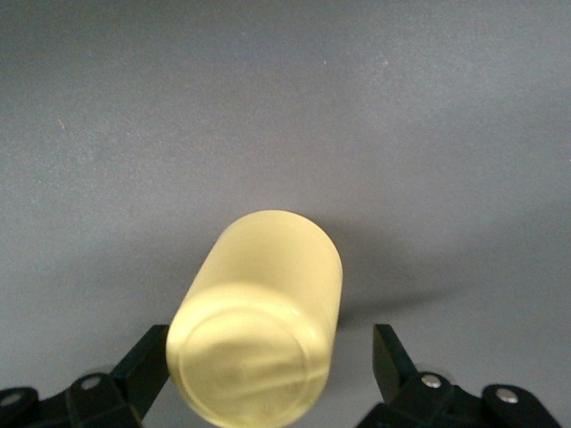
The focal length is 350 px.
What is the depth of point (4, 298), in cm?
20.4
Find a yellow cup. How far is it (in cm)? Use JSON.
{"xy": [251, 338], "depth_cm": 11.1}
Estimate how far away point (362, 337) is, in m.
0.199
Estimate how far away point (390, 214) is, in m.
0.186
